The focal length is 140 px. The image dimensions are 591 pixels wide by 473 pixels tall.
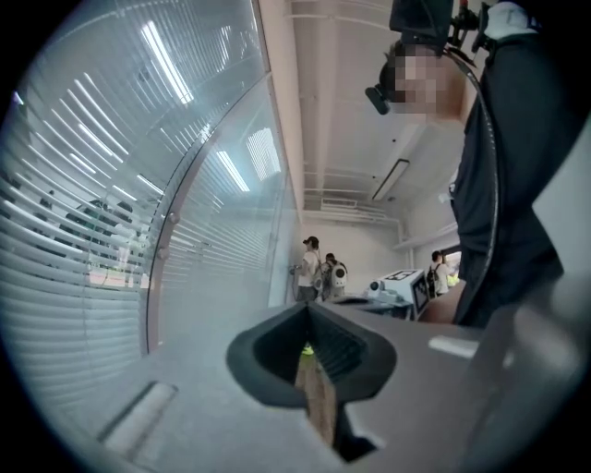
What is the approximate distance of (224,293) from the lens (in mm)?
585

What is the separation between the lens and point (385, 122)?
5.790 feet

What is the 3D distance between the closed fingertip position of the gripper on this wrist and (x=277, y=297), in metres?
1.701

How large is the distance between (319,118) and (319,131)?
0.865ft

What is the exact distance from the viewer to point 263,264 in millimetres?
1120

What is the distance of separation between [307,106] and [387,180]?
1926mm

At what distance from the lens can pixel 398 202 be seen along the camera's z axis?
3.584 meters

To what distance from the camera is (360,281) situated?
335.2 cm

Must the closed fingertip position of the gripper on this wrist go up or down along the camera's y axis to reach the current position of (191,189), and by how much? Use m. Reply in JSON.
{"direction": "up", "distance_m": 0.192}

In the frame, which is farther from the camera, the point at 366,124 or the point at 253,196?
the point at 366,124

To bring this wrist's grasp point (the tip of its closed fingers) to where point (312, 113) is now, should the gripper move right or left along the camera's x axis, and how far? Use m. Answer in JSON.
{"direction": "right", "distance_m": 0.241}

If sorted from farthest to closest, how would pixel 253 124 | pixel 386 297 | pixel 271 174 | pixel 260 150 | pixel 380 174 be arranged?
1. pixel 380 174
2. pixel 271 174
3. pixel 260 150
4. pixel 253 124
5. pixel 386 297

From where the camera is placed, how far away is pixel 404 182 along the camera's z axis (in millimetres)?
2821

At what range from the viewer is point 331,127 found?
2104 millimetres

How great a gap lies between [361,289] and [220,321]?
3.561 m

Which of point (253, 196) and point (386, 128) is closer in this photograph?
point (253, 196)

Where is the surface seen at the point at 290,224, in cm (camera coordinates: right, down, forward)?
(-12.2, -14.9, 227.4)

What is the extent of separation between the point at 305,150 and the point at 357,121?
1.206 m

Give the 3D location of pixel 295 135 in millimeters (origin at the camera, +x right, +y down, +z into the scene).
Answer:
(-41, -1434, 1778)

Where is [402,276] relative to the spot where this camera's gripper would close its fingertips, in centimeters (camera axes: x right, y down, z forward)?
(16.8, 1.9, 8.9)

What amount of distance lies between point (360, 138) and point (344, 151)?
443 millimetres

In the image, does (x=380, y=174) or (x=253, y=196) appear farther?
(x=380, y=174)

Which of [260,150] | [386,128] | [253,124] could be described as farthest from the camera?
[386,128]

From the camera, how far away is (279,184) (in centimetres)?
142.5

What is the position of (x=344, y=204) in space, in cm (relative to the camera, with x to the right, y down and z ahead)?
(125.5, -78.7, 358.0)

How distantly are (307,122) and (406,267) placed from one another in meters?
4.297

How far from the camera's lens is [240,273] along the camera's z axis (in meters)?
0.741
